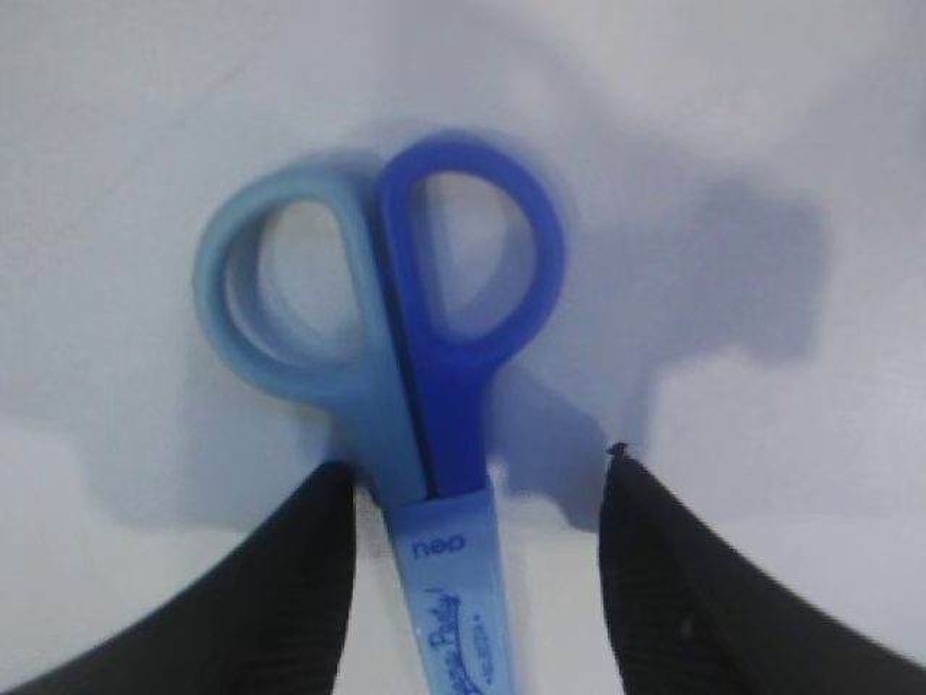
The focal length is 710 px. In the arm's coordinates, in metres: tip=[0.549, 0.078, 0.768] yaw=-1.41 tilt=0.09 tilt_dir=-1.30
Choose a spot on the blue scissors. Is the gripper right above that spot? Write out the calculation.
Blue scissors: pixel (421, 393)
Where the gripper would land: (476, 511)
Gap right in the image: about -0.008 m
Gap up in the image: about 0.025 m
Image right, in the arm's axes = (cos(yaw), sin(yaw)) = (cos(-1.41), sin(-1.41)) = (0.160, -0.987)
Image up, in the arm's axes = (-sin(yaw), cos(yaw)) = (0.987, 0.160)
Move = gap right * image right + gap up * image up = -0.008 * (0.160, -0.987) + 0.025 * (0.987, 0.160) = (0.023, 0.012) m
New position = tip + move = (0.549, 0.078) + (0.023, 0.012) = (0.572, 0.090) m
Distance to move = sqrt(0.023^2 + 0.012^2) = 0.026 m
Lined up (within 0.02 m)? 0.026 >= 0.02, so no
